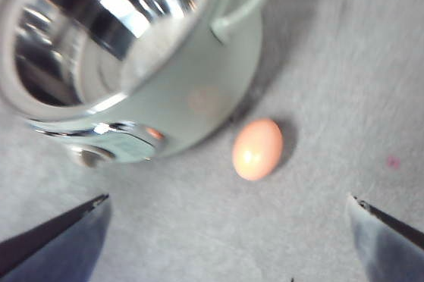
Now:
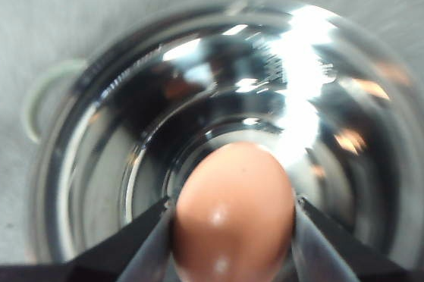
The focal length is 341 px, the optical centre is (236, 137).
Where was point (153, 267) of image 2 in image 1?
on the gripper
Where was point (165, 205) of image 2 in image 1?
on the gripper
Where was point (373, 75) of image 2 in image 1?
out of view
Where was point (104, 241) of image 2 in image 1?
on the gripper
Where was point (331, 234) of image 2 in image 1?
on the gripper
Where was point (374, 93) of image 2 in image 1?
out of view
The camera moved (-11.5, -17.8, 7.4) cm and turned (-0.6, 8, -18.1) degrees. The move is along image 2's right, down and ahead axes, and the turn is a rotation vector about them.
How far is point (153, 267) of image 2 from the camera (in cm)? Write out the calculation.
Match in image 1: it moves with the camera, so can't triangulate
Depth by eye ≈ 10.1 cm
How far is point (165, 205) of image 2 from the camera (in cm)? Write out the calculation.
Match in image 1: it moves with the camera, so can't triangulate
Depth by eye ≈ 11.7 cm
